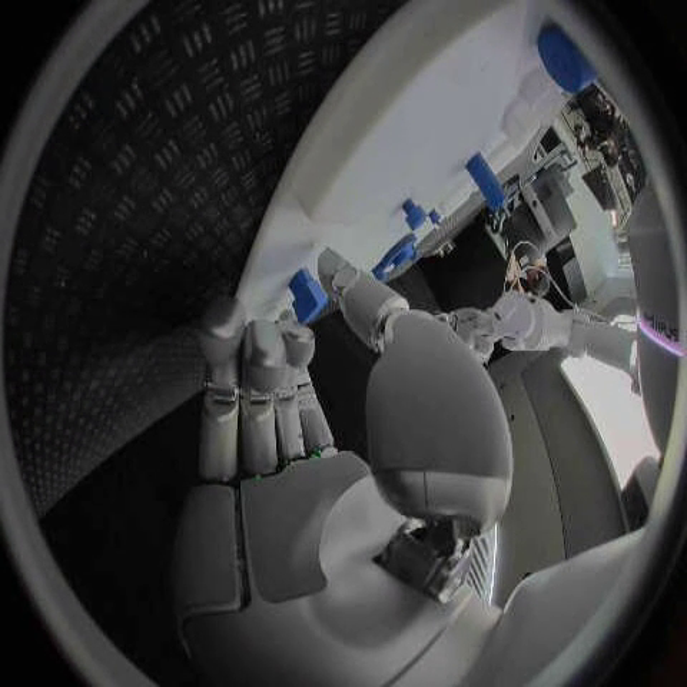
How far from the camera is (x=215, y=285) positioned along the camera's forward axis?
0.084 metres

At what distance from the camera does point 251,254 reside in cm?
8.2

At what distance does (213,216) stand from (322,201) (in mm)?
40

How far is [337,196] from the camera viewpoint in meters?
0.060

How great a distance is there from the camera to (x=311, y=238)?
0.099 meters

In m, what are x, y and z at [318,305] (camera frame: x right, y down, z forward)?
(-0.012, -0.019, 0.118)

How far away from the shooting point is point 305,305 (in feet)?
0.391

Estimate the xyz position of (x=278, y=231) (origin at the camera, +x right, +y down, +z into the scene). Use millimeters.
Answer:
(-26, -39, 76)

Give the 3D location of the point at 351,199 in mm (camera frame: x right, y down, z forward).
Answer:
(5, -45, 67)

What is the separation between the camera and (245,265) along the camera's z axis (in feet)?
0.289

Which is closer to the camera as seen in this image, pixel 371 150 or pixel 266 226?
pixel 371 150

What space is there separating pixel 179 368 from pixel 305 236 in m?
0.117

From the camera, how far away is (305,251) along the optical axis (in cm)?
10.6

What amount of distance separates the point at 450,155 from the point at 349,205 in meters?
0.072

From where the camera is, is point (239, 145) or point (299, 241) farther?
point (299, 241)

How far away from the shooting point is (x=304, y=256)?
4.33 inches

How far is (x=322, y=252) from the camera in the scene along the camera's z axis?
11.3 centimetres

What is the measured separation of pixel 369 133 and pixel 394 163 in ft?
0.082

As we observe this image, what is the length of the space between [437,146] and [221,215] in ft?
0.316

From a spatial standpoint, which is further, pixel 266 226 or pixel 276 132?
pixel 266 226

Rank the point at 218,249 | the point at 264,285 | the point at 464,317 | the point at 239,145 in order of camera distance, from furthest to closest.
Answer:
the point at 464,317 → the point at 264,285 → the point at 218,249 → the point at 239,145

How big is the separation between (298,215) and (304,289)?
1.80 inches

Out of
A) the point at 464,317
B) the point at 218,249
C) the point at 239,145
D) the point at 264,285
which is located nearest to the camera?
the point at 239,145
